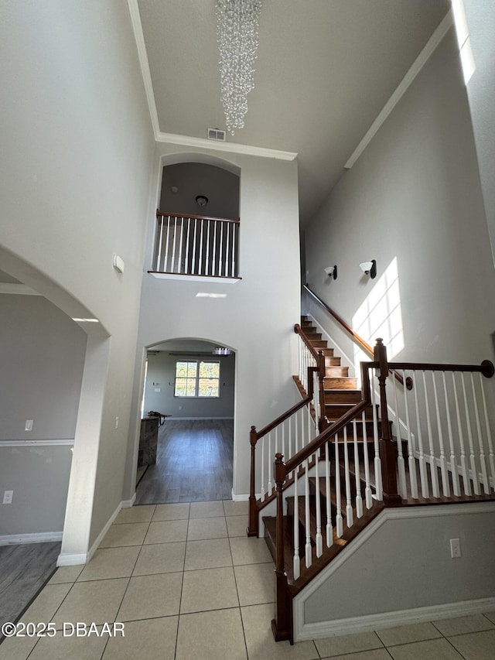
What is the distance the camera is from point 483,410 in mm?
2365

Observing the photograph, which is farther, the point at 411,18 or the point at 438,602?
the point at 411,18

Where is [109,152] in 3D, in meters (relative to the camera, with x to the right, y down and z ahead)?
(-1.32, -1.70, 2.65)

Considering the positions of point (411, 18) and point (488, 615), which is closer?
point (488, 615)

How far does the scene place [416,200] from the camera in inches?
134

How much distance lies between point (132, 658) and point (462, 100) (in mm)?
5263

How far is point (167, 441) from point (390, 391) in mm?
6127

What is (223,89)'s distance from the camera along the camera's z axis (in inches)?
151

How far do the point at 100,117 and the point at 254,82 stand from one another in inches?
97.3

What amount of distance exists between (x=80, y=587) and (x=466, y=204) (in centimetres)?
478

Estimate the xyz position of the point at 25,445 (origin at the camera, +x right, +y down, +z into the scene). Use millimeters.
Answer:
(-2397, 1242, 2986)

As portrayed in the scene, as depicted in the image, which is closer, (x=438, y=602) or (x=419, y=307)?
(x=438, y=602)

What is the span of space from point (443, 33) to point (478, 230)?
2.49 meters

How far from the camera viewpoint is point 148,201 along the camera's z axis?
4297 millimetres

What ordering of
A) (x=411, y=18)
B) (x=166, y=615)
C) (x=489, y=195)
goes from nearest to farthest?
1. (x=489, y=195)
2. (x=166, y=615)
3. (x=411, y=18)

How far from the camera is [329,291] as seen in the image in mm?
5625

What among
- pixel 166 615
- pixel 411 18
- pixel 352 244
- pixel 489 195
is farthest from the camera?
pixel 352 244

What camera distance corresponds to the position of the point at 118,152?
9.55 ft

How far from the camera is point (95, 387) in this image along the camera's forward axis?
8.91 ft

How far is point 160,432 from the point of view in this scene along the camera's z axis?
872 centimetres

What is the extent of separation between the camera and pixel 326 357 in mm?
4742

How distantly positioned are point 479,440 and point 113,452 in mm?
3491

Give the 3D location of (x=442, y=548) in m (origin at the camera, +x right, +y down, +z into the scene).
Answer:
(1.39, 1.56, 1.98)
